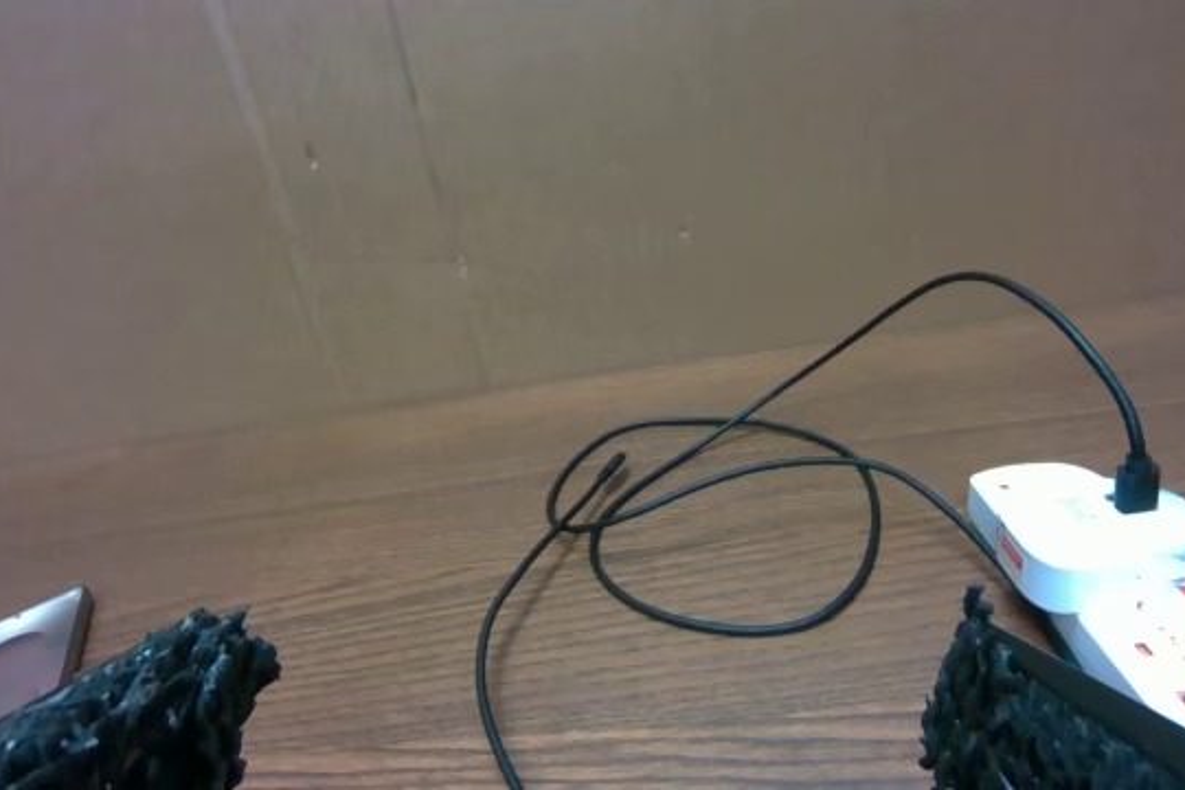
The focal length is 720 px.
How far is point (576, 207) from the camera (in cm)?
59.1
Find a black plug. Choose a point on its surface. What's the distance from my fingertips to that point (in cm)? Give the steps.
Where the fingertips would meet: at (600, 653), depth ~ 9.5 cm
Black plug: at (1137, 475), depth ~ 28.1 cm
Ahead = object depth - fingertip depth = 28.1 - 9.5 = 18.6 cm
Right of the fingertips ~ 21.4 cm
Down from the fingertips ~ -0.2 cm
Total distance = sqrt(ahead**2 + right**2 + down**2) = sqrt(18.6**2 + 21.4**2 + (-0.2)**2) = 28.4 cm
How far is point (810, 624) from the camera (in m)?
0.331
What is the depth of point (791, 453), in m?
0.464
